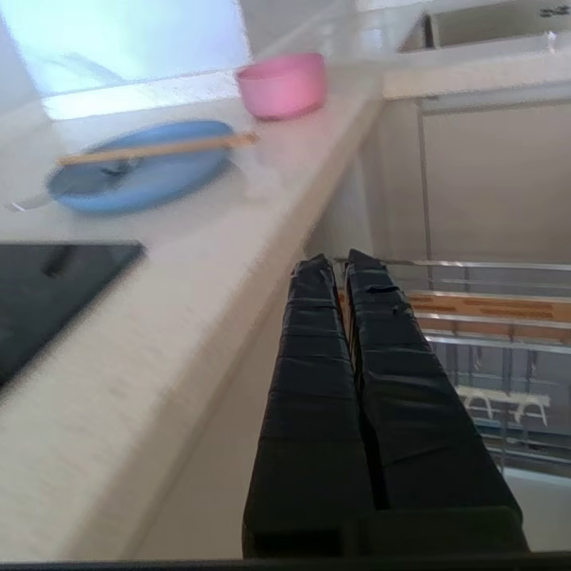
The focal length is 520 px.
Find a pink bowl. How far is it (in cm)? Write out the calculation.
Pixel: (282, 83)
Edges: (240, 95), (327, 79)
Span in the image = √((327 − 240)² + (95 − 79)²) = 88 px
True span ≈ 11.0 cm
Depth = focal length × true span ÷ span in the image = 520 × 11.0 ÷ 88 = 65.0 cm
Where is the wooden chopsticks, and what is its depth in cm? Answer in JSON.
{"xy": [158, 149], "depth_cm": 53.7}
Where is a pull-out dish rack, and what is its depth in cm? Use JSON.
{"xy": [499, 269], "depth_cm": 87.3}
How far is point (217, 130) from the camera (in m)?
0.58
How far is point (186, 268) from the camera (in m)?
0.38
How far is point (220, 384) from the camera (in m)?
0.32
